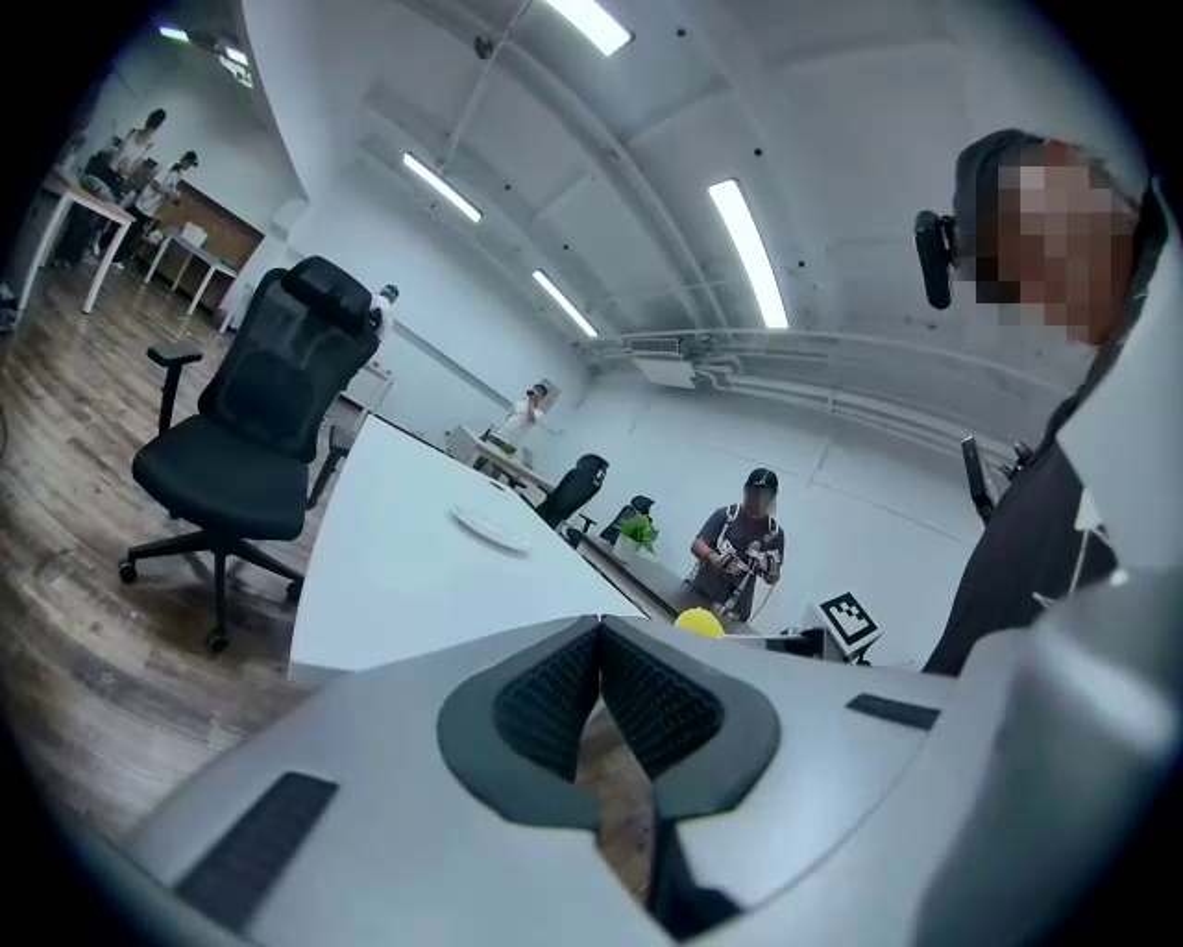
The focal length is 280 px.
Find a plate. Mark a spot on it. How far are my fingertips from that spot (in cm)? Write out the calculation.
Where the fingertips would meet: pixel (616, 603), depth: about 11.0 cm
Plate: pixel (503, 537), depth: about 50.6 cm
Ahead = object depth - fingertip depth = 50.6 - 11.0 = 39.6 cm
Right of the fingertips: about -18.4 cm
Down from the fingertips: about 6.4 cm
Distance = sqrt(ahead^2 + right^2 + down^2) = sqrt(39.6^2 + (-18.4)^2 + 6.4^2) = 44.1 cm
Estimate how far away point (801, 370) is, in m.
2.58
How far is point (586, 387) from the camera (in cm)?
539.1
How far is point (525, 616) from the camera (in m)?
0.33
